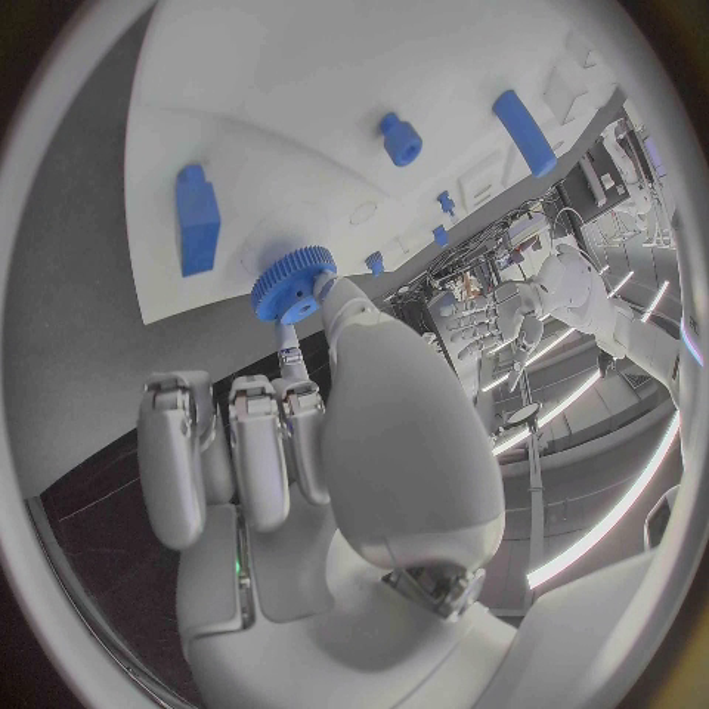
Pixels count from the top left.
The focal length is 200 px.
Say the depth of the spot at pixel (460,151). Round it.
Approx. 9 centimetres.
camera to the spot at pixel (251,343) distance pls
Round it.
Approx. 30 centimetres.
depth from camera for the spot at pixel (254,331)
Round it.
Approx. 26 centimetres.
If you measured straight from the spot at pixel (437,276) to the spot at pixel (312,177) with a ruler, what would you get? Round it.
Approx. 77 centimetres.
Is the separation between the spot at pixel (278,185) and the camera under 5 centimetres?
No.
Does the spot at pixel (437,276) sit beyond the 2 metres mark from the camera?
No.
